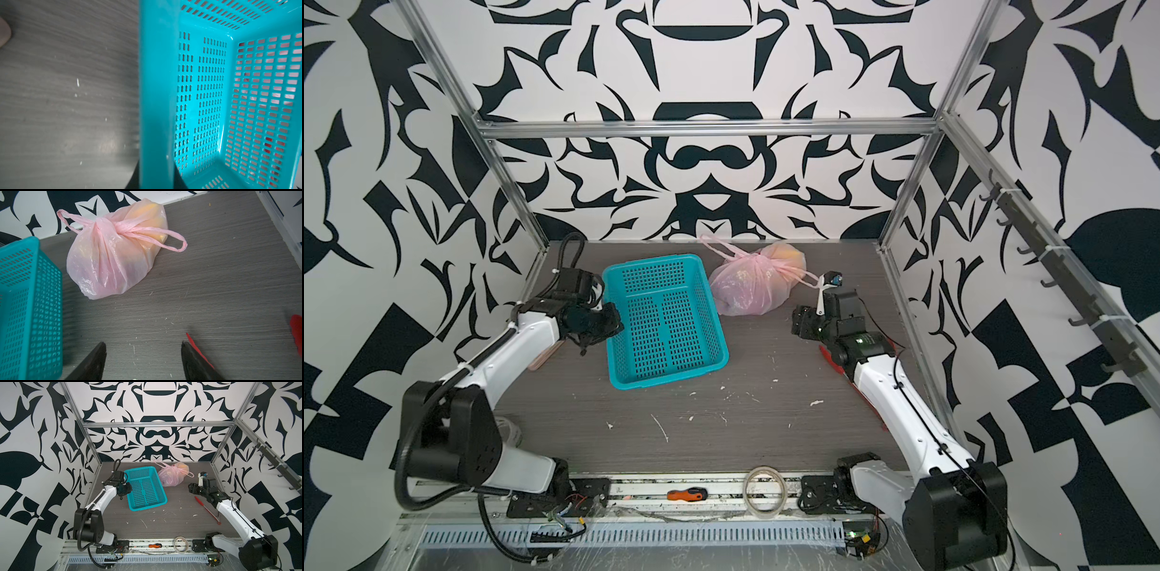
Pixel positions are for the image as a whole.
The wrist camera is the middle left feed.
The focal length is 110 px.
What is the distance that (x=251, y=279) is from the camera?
0.802 feet

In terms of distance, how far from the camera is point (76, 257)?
0.239 meters

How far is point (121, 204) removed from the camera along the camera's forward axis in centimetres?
42.1

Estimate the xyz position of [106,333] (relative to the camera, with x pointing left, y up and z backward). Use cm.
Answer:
(10.2, -11.9, -28.3)

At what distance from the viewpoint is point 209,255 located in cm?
28.7

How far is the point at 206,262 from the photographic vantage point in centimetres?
28.3

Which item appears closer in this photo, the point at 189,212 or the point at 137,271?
the point at 137,271

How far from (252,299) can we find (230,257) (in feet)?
0.340

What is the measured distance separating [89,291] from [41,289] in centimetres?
12.8

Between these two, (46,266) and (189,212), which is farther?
(189,212)

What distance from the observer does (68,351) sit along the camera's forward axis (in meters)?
0.292

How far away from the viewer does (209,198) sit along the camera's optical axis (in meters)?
0.349

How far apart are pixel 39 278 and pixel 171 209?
444 mm

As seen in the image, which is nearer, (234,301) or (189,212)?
(234,301)

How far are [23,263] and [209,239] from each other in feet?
1.814

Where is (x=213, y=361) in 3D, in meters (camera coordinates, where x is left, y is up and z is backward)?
(-0.139, -0.142, -0.213)

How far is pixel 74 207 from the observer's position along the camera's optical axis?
427 millimetres
